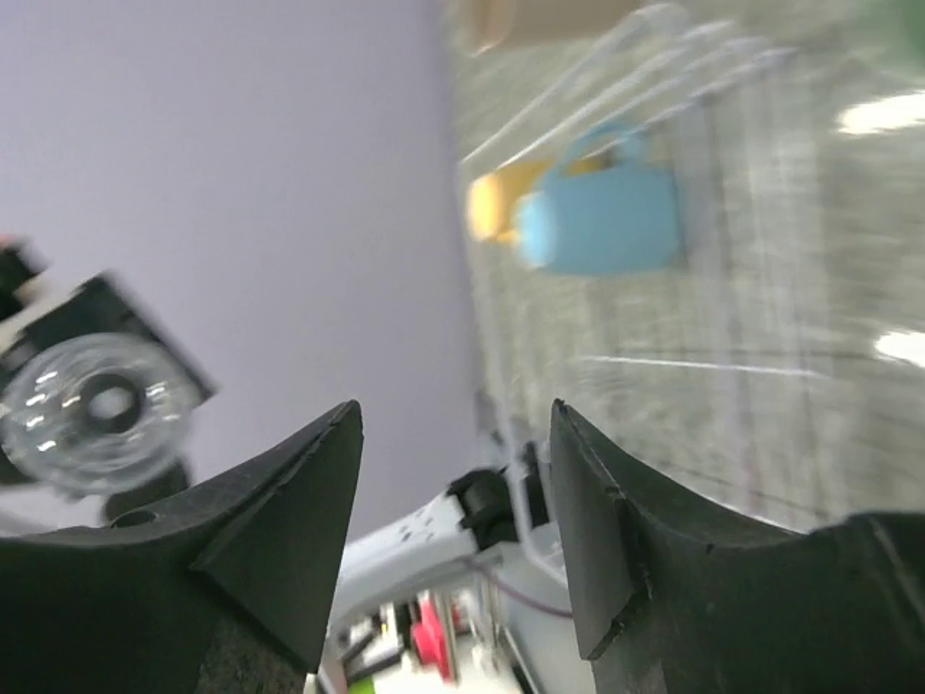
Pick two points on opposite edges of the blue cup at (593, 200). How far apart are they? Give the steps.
Actual size ≈ 12.4 cm
Endpoints: (516, 209), (675, 191)
Size in pixels = √((675 - 516)² + (209 - 191)²) = 160 px
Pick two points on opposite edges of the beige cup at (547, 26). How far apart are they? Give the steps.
Actual size ≈ 12.1 cm
Endpoints: (464, 26), (613, 26)
Size in pixels = 613 - 464 = 149 px
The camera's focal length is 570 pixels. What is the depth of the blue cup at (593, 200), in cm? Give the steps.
Depth = focal length × actual size / size in pixels = 570 × 12.4 / 160 = 44.2 cm
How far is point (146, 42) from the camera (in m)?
0.721
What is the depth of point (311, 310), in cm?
85.4
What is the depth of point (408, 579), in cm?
64.5
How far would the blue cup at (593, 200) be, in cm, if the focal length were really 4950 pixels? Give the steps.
Depth = focal length × actual size / size in pixels = 4950 × 12.4 / 160 = 383.6 cm
